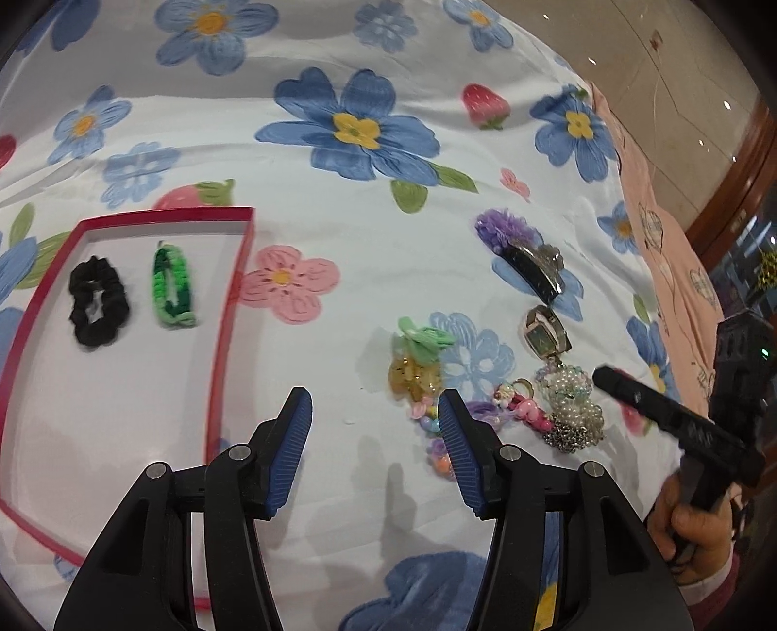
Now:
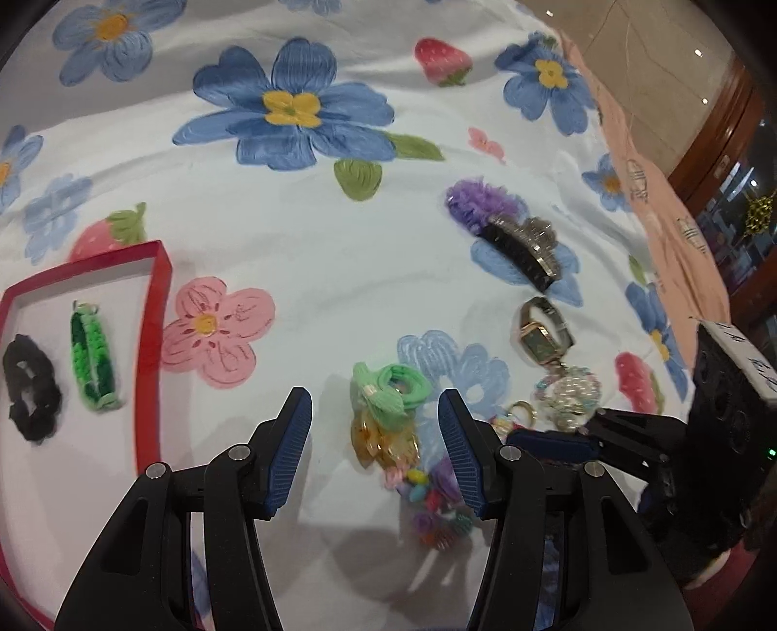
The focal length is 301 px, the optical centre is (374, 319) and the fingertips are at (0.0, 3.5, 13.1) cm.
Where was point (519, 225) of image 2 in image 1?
[534, 250]
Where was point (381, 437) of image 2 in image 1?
[416, 369]
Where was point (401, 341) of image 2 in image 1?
[433, 315]
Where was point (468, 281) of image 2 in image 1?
[488, 284]
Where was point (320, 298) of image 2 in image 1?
[374, 274]
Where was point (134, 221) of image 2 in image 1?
[224, 192]
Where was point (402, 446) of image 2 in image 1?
[430, 381]
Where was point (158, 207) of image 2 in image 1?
[245, 186]
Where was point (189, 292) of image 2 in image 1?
[269, 253]
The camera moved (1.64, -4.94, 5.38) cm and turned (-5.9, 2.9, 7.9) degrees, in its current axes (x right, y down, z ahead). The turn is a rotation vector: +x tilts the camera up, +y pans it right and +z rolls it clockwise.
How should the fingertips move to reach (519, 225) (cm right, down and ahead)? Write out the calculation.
Match in image 1: (534, 250)
Lens distortion: too large to triangulate
Estimated depth: about 26.6 cm
Right of the camera: about 14.6 cm
Down from the camera: about -9.4 cm
From the fingertips = (right, down, depth) - fingertips = (14.6, -9.4, 26.6) - (0.0, 3.5, 13.1) = (14.6, -12.9, 13.5) cm
Between the fingers? no
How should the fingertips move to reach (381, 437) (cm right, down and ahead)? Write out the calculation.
Match in image 1: (416, 369)
Lens distortion: small
With the camera's turn undone = (416, 369) rotated by (5.9, -2.9, -7.9) degrees = (404, 332)
Shift in y = 332 - 437 = -105 px
Pixels from centre = 332 - 319 = 13 px
Depth = (focal length * move down - pixels from centre * move ahead) / shift = (301 * (-4.94) - 13 * 5.38) / (-105) = (-1486.94 - 69.94) / (-105) = -1556.88 / (-105) = 14.8 cm
Right of the camera: about 0.4 cm
Down from the camera: about 6.2 cm
From the fingertips = (right, down, depth) - fingertips = (0.4, 6.2, 14.8) - (0.0, 3.5, 13.1) = (0.4, 2.7, 1.7) cm
Between the fingers? no
